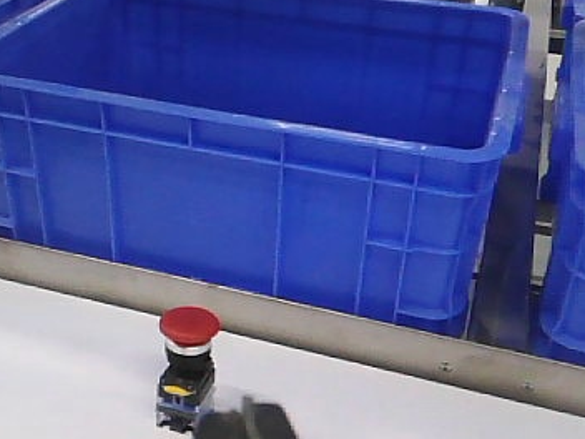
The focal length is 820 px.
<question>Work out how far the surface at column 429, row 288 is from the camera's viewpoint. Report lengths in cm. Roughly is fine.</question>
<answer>60</answer>
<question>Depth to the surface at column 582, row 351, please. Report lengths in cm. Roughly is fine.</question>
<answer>58</answer>
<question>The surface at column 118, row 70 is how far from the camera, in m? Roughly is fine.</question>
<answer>0.89</answer>
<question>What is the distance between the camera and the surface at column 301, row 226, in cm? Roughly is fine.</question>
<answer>60</answer>
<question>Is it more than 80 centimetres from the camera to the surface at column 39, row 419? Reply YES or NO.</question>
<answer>NO.</answer>
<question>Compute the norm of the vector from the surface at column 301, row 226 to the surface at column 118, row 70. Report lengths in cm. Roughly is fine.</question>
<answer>39</answer>
